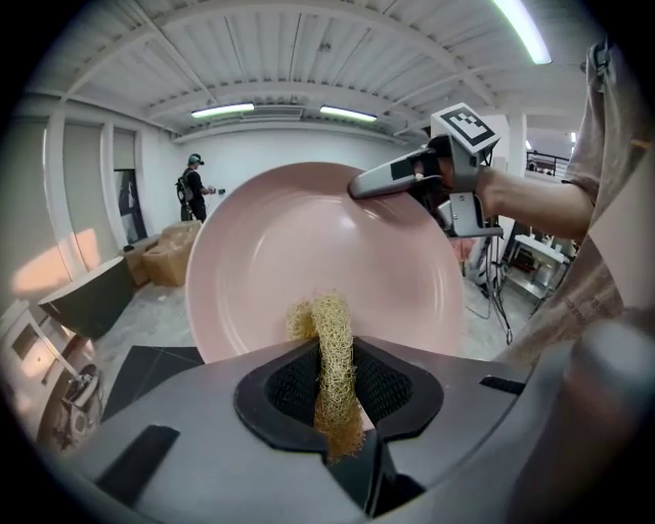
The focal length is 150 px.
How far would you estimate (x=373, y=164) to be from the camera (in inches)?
166.05

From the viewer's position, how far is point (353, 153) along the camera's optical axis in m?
3.912

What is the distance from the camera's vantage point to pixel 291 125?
2.932m

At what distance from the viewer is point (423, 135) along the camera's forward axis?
131.15 inches

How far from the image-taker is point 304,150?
3.543m

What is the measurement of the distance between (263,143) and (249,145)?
1.204 ft

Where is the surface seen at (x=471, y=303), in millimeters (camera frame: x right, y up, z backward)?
(1813, -558, -1606)

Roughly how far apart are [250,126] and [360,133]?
280.5cm

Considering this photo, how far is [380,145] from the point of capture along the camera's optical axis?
4.003m

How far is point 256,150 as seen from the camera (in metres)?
3.185

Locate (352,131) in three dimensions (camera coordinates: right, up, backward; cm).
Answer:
(50.6, 345.8, -339.9)

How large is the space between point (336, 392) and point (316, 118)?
4.946 metres

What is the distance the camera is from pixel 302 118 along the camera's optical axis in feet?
10.112

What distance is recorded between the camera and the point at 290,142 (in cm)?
334.4

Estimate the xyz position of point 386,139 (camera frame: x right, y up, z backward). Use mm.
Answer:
(1639, 3782, -3951)
